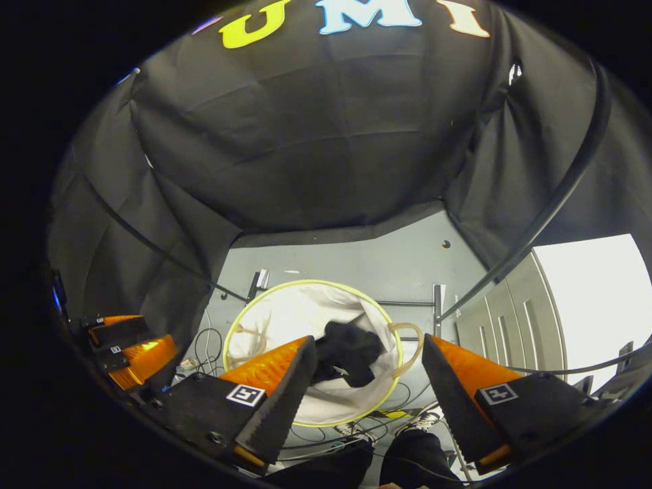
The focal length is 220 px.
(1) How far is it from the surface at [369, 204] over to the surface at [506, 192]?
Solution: 71.3 cm
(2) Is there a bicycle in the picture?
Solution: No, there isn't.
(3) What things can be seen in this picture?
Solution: I can see a white basket with a yellow rim, a dark cloth item, a drawer cabinet, cables, black curtains, colourful letters, a person's shoes and orange gripper fingers.
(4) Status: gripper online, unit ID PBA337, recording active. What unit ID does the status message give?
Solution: PBA337
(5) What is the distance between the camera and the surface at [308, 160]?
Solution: 82.5 cm
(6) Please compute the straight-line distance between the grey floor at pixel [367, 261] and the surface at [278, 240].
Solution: 50.6 cm
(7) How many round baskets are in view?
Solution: There is one round basket.
